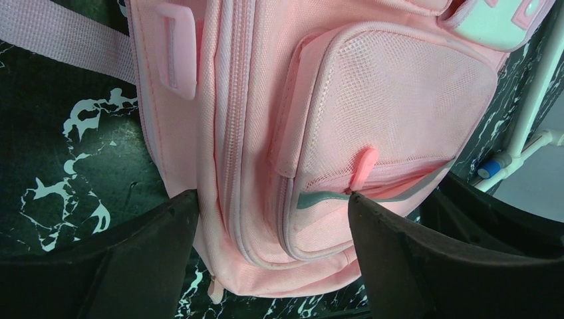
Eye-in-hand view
**How far is pixel (437, 267) from where the picture was taken in mm? Number only.**
66

**Given pixel (511, 215) and pixel (42, 134), return the one farther from the camera.**
pixel (511, 215)

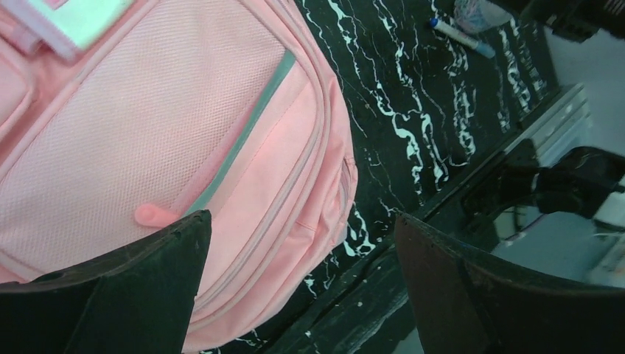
**How far is pixel (183, 212) from where the picture was taken in mm? Number only.**
213

**Given pixel (220, 254) and pixel (469, 76), return the one farther from the camera.**
pixel (469, 76)

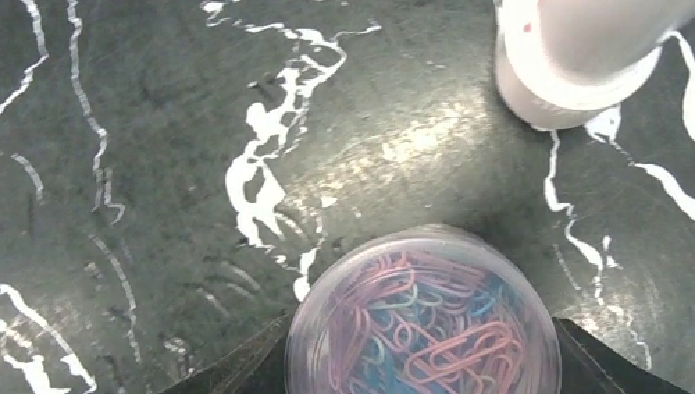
**How far is pixel (563, 177) from where the picture was taken in mm? Number only.**
174

**Given pixel (64, 298) and pixel (499, 92), return the one farther from the camera.**
pixel (64, 298)

